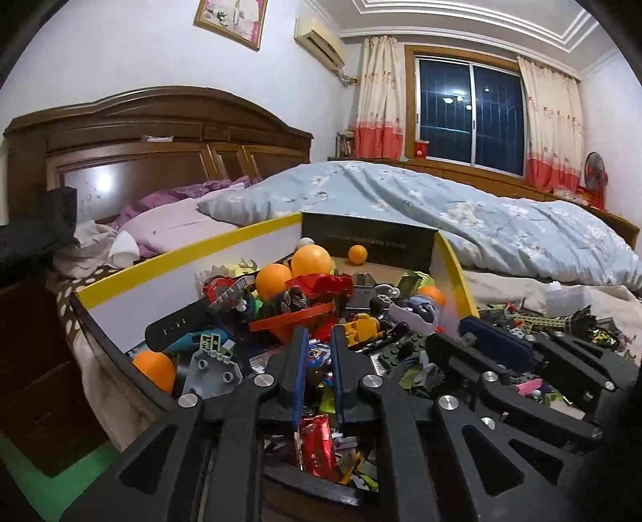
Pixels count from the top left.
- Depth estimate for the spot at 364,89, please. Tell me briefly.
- Estimated at 216.8 cm.
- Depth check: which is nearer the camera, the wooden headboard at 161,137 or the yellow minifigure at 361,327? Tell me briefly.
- It's the yellow minifigure.
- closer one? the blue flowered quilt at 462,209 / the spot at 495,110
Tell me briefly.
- Going with the blue flowered quilt at 462,209.
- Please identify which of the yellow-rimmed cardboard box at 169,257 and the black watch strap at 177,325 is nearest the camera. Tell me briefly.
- The black watch strap is closest.
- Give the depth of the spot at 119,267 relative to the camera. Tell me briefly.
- 40.6 cm or so.
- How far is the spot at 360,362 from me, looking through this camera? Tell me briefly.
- The spot at 360,362 sits about 9.3 cm away.
